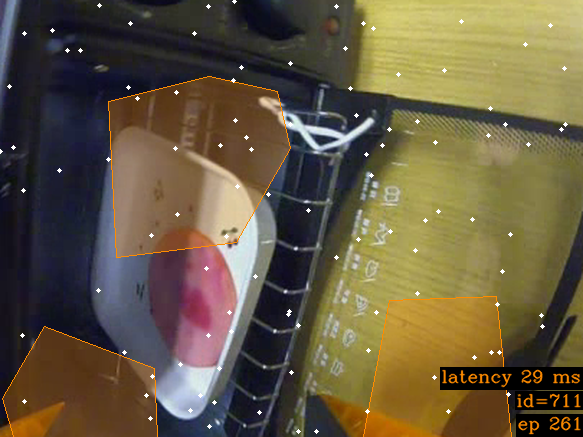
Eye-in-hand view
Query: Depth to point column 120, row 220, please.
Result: Approx. 26.9cm.
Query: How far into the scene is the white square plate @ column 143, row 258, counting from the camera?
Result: Approx. 25.2cm.
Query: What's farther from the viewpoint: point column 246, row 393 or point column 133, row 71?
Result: Point column 246, row 393.
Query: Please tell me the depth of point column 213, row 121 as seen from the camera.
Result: Approx. 26.7cm.
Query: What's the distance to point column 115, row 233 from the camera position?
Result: Approx. 27.2cm.
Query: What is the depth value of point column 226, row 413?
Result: Approx. 26.7cm.
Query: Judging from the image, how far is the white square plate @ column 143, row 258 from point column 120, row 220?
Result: Approx. 3.5cm.
